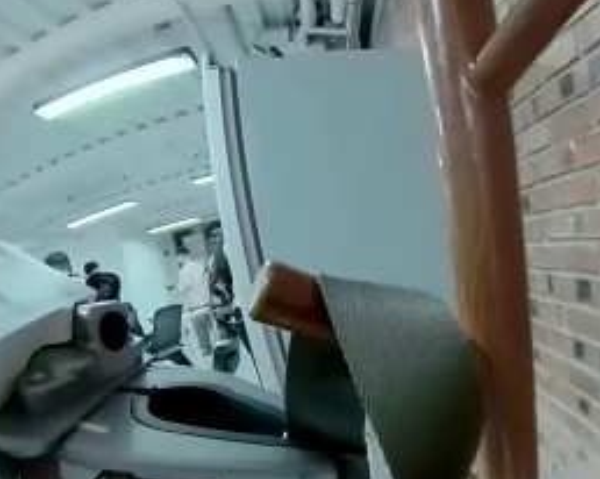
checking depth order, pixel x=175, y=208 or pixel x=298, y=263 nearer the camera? Closer: pixel x=298, y=263
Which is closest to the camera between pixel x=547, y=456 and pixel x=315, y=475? Pixel x=315, y=475 is nearer.
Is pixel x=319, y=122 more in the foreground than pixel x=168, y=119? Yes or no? yes
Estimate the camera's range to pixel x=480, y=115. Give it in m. Looks like 0.119 meters.
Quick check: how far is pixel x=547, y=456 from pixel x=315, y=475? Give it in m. It comes to 0.867 meters.
